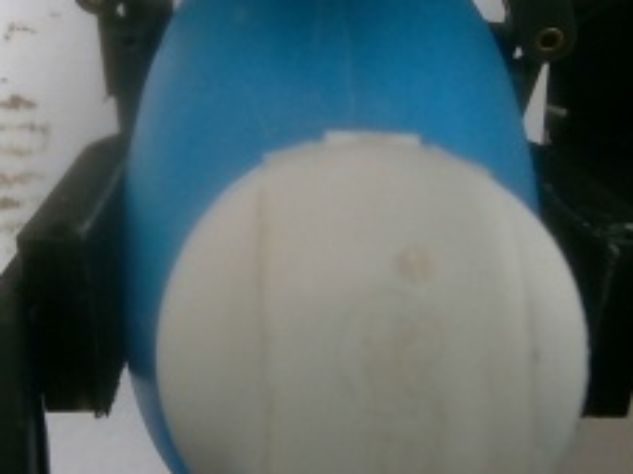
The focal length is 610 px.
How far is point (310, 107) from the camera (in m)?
0.066
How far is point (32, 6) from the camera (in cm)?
27.3
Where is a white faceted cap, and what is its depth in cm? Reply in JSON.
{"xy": [369, 361], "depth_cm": 5.1}
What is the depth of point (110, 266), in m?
0.077
